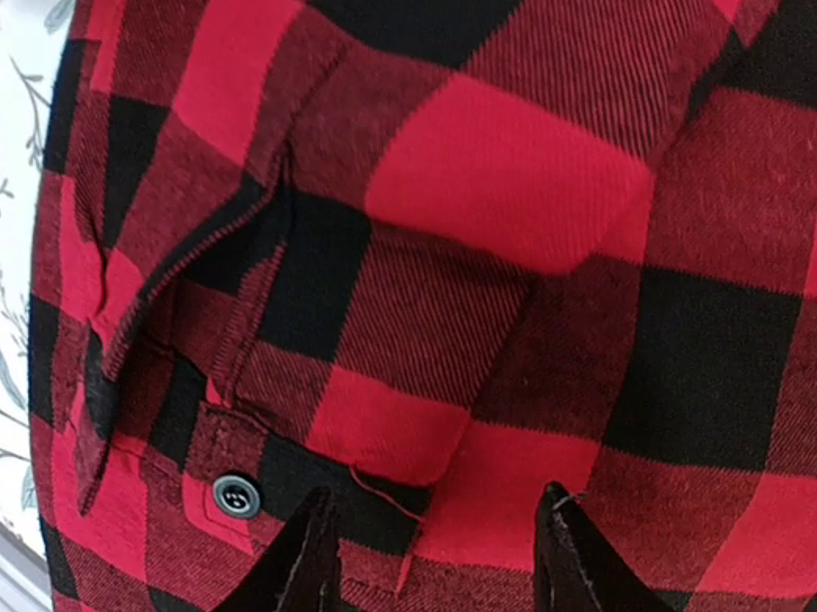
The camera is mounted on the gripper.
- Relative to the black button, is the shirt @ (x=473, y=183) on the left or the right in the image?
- Right
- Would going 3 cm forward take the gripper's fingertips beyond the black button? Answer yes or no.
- Yes
